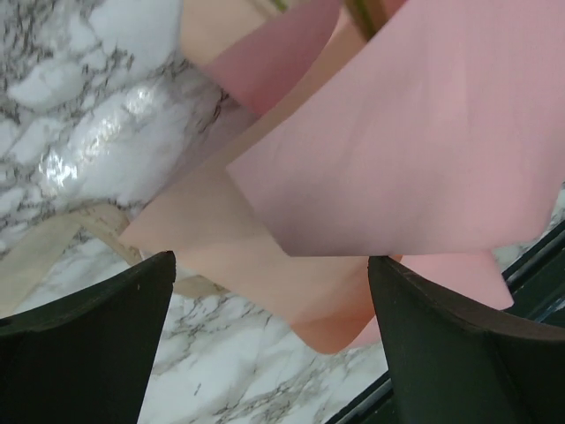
[request] Please tell me whether the point at (93,340) or the point at (222,292) is farther from the camera.
[A] the point at (93,340)
[B] the point at (222,292)
[reply] [B] the point at (222,292)
[request] What's the range from the camera to the point at (86,79)?
[A] 20 cm
[B] 9 cm
[reply] [A] 20 cm
[request] the camera and the point at (221,371) less than 20 cm apart?
[A] Yes
[B] No
[reply] [B] No
[request] Give the 3D distance separating the point at (86,79) and the point at (93,340).
[A] 3 cm
[B] 6 cm
[C] 10 cm
[D] 17 cm
[reply] [D] 17 cm
[request] Report the depth value at the point at (142,372).
[A] 20 cm
[B] 12 cm
[reply] [B] 12 cm
